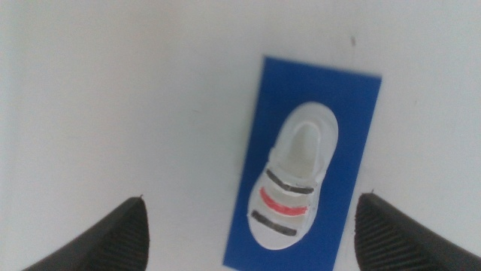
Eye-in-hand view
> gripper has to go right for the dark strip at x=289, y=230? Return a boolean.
true
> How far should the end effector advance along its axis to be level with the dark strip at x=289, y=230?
About 5 in along the axis.
